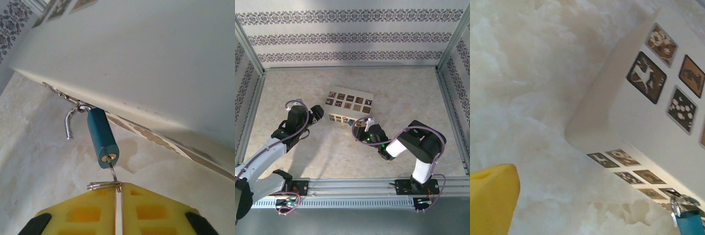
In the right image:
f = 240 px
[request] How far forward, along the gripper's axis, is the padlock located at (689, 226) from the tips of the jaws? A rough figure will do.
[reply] 9 cm.
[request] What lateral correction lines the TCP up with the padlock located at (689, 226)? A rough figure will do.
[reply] Right 7 cm.
